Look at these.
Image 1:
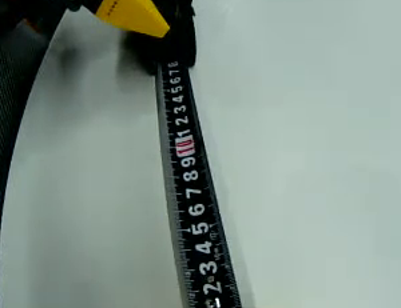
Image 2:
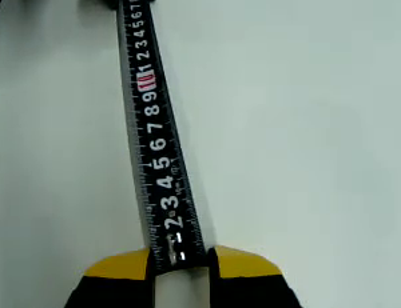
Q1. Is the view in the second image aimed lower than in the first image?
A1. yes

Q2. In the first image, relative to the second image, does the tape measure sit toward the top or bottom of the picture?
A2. bottom

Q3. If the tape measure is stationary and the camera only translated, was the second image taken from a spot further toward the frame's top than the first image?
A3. no

